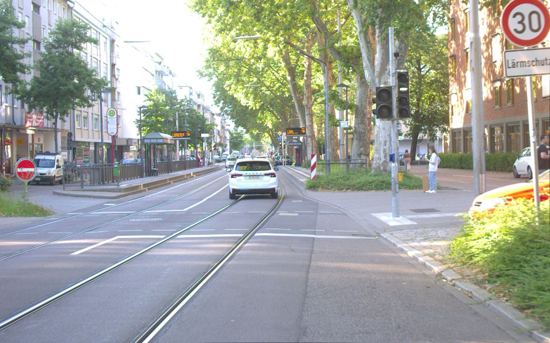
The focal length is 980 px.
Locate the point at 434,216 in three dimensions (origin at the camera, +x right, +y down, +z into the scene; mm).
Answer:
(3809, 1134, 23219)

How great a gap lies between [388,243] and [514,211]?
5090 mm

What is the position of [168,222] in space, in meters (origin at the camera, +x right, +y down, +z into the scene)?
(-2.40, 1.24, 22.48)

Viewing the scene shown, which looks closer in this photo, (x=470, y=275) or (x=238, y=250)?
(x=470, y=275)

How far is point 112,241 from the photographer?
17.4 meters

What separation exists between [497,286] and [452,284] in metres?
0.81

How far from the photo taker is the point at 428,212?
2457cm

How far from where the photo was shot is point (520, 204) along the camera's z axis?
41.1 ft

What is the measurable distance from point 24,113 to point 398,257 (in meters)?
56.2

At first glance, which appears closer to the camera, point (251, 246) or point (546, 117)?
point (251, 246)

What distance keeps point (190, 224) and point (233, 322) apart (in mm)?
12585

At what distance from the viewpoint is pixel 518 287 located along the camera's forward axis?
10971 mm

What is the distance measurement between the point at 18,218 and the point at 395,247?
12.3 meters

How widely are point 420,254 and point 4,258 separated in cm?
643

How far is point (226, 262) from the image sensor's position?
551 inches

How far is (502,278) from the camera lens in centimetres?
1132

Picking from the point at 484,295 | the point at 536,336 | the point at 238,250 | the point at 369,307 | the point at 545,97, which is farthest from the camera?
the point at 545,97

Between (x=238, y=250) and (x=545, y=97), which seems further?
(x=545, y=97)

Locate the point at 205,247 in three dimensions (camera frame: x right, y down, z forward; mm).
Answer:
(-1122, 1310, 16328)

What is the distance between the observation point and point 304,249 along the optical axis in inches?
619

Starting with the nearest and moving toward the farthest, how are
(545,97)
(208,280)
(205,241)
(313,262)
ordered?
(208,280)
(313,262)
(205,241)
(545,97)

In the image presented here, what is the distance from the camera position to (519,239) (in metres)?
11.1

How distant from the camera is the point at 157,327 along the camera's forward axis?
347 inches
